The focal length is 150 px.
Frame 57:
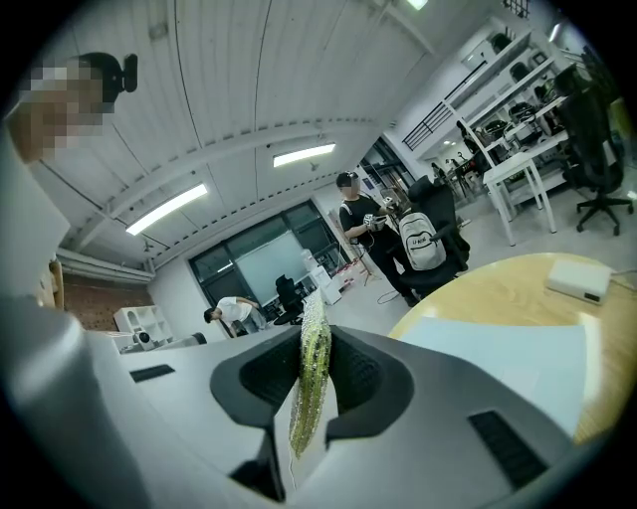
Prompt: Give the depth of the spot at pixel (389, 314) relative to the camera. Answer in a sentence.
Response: The spot at pixel (389, 314) appears at a camera distance of 5.9 feet.

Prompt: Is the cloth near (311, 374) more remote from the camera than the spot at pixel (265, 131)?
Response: Nope.

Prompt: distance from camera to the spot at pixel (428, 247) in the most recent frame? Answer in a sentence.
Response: The photo places the spot at pixel (428, 247) in the most recent frame at a depth of 3.4 feet.

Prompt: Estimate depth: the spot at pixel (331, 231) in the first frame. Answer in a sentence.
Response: Judging by eye, the spot at pixel (331, 231) in the first frame is 14.9 feet from the camera.

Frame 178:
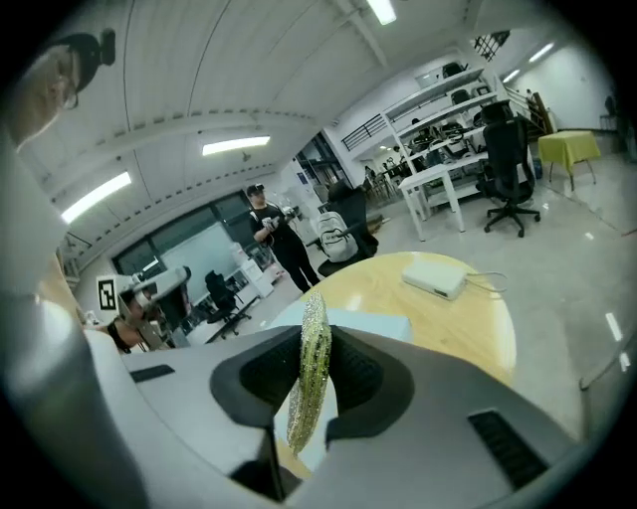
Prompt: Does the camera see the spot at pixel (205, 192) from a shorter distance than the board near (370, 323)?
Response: Nope.

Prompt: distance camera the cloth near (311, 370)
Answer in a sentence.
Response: Judging by eye, the cloth near (311, 370) is 0.3 feet from the camera.

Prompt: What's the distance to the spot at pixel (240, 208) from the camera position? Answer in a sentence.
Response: The photo places the spot at pixel (240, 208) at a depth of 13.3 feet.

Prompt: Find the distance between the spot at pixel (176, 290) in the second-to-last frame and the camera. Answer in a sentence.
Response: The camera sees the spot at pixel (176, 290) in the second-to-last frame at a depth of 9.1 feet.

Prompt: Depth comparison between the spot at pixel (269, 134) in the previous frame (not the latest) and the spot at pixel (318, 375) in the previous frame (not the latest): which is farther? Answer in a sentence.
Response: Out of the spot at pixel (269, 134) in the previous frame (not the latest) and the spot at pixel (318, 375) in the previous frame (not the latest), the one further from the camera is the spot at pixel (269, 134) in the previous frame (not the latest).

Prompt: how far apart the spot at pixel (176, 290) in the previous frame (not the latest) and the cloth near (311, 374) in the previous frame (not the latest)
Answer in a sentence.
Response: From the spot at pixel (176, 290) in the previous frame (not the latest) to the cloth near (311, 374) in the previous frame (not the latest) it is 14.2 feet.

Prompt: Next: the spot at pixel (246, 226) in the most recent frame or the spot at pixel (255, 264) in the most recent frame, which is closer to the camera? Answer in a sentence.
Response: From the camera's viewpoint, the closer of the spot at pixel (246, 226) in the most recent frame and the spot at pixel (255, 264) in the most recent frame is the spot at pixel (255, 264) in the most recent frame.

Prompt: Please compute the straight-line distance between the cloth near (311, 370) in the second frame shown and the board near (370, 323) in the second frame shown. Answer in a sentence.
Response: The distance from the cloth near (311, 370) in the second frame shown to the board near (370, 323) in the second frame shown is 0.6 feet.

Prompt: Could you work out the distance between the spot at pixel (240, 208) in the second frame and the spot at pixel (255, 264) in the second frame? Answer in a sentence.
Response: The distance of the spot at pixel (240, 208) in the second frame from the spot at pixel (255, 264) in the second frame is about 6.3 feet.

